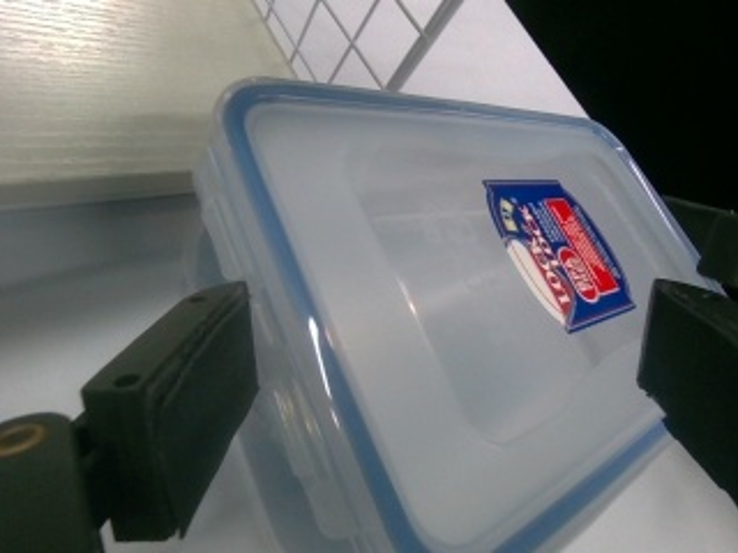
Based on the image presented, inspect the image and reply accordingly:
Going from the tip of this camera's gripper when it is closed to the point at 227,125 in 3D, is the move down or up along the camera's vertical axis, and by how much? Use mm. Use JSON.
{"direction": "up", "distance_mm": 37}

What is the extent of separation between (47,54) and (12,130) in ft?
0.11

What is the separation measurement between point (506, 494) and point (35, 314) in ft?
0.42

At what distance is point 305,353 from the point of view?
0.09 meters

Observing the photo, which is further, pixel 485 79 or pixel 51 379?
pixel 485 79

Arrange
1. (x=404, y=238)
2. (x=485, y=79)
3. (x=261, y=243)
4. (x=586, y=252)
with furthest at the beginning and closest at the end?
(x=485, y=79)
(x=586, y=252)
(x=404, y=238)
(x=261, y=243)

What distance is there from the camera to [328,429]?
0.281 feet

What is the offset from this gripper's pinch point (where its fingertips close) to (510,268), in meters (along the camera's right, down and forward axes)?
(0.025, -0.010, 0.033)

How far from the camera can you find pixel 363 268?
4.13 inches

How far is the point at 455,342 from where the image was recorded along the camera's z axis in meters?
0.11

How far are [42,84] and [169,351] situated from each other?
12.9cm

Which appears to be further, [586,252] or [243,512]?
[586,252]

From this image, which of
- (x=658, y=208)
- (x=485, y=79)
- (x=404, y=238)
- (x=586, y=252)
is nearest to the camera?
(x=404, y=238)

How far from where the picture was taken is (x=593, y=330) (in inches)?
6.15

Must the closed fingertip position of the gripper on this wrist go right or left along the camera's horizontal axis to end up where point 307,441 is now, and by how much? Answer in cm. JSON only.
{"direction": "left", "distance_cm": 2.7}

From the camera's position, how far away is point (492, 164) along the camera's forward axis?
167 millimetres

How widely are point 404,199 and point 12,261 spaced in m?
0.11

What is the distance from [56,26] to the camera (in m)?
0.17

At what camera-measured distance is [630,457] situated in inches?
4.79

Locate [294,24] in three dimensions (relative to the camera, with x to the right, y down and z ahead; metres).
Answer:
(-0.039, -0.131, 0.261)

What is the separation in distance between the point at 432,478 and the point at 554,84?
15.69 inches

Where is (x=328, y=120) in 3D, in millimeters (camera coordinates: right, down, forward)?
(-10, -38, 124)

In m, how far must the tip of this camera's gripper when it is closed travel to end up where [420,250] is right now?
0.02

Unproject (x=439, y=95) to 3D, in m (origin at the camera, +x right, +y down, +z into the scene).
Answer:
(0.043, -0.110, 0.303)

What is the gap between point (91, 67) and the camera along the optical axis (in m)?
0.17

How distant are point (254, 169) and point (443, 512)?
0.07 meters

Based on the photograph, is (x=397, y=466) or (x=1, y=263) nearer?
(x=397, y=466)
